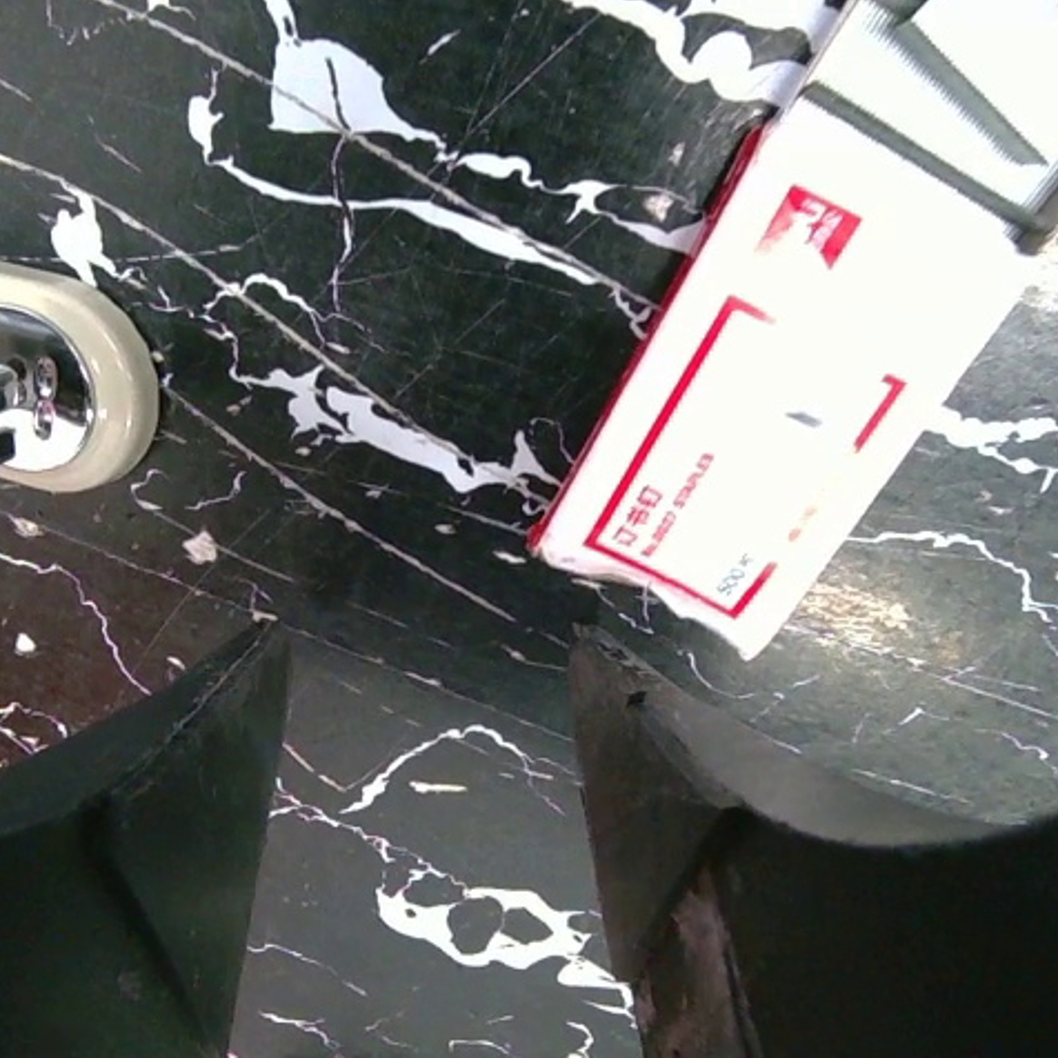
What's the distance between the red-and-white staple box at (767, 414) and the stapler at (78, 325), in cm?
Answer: The distance is about 10.8 centimetres.
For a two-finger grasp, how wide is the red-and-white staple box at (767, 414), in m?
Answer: The red-and-white staple box at (767, 414): about 0.039 metres.
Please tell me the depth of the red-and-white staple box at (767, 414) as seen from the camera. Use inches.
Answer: I'd estimate 4.8 inches.
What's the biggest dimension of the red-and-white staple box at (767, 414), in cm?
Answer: Estimated 6.8 centimetres.
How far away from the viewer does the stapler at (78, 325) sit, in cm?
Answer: Looks like 14.1 centimetres.
